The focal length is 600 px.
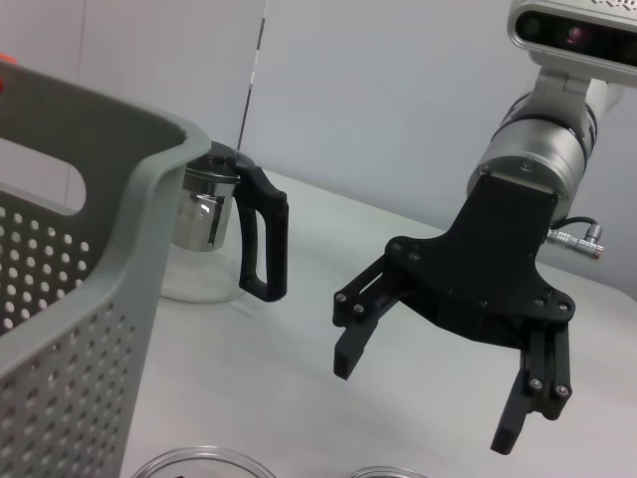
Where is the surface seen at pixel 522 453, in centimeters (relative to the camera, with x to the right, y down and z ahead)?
(14.6, 14.7, 42.6)

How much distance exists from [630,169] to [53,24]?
0.69m

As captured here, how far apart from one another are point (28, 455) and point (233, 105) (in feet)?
2.37

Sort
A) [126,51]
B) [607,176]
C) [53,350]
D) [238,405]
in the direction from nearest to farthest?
[53,350]
[238,405]
[126,51]
[607,176]

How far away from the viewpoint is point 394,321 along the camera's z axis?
561 mm

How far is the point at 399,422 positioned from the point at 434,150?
19.95 inches

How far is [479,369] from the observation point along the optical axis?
51.8 centimetres

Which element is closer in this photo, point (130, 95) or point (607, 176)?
point (130, 95)

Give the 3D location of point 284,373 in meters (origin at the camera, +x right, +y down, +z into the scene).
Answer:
(-0.020, 0.095, 0.443)

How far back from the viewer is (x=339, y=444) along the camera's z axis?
15.29 inches

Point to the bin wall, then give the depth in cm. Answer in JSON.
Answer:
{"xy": [81, 300], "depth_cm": 18.2}

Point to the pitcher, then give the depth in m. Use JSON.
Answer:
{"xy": [214, 234], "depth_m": 0.499}

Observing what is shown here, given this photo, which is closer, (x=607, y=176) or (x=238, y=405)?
(x=238, y=405)

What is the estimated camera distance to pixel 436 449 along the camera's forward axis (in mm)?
407

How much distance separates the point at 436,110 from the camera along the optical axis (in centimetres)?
82.9

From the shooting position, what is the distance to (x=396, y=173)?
873mm

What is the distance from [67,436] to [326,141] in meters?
0.71

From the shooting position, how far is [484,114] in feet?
2.67

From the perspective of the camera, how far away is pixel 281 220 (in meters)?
0.47
